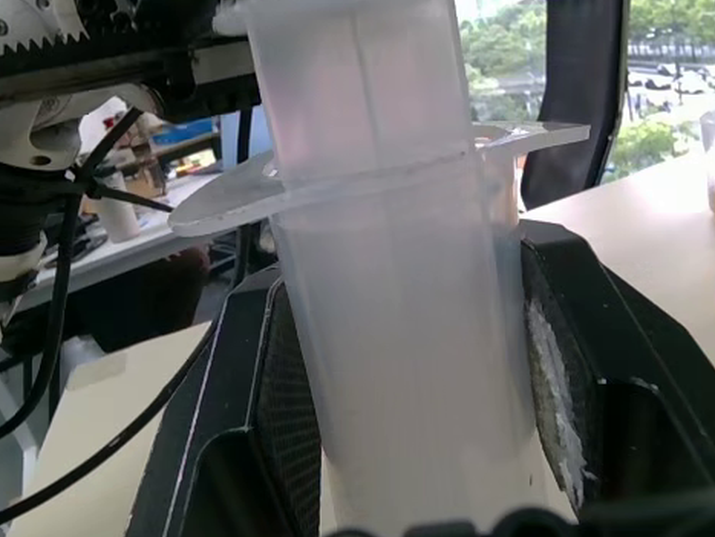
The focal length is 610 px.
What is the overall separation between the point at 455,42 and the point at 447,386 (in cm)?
4.4

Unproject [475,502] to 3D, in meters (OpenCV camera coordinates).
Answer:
(0.016, 0.033, 0.086)

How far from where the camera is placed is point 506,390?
82mm

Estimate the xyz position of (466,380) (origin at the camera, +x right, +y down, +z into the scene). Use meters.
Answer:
(0.014, 0.015, 0.081)

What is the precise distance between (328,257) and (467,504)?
40mm

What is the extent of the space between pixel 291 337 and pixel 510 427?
0.032m

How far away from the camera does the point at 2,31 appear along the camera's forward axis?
0.194 metres

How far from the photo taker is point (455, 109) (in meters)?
0.072

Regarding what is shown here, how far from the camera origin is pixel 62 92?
108 millimetres

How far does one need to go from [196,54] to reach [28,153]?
0.448 feet

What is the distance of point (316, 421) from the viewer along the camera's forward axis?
8.5 centimetres

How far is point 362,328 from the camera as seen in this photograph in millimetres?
78

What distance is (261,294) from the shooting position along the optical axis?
3.16 inches

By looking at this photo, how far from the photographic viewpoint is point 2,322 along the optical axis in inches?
10.06

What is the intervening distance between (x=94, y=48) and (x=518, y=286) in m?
0.084

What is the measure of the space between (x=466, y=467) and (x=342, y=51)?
0.058m

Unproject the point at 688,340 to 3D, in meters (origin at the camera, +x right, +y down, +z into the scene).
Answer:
(0.035, 0.008, 0.064)

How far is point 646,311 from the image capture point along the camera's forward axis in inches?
2.59
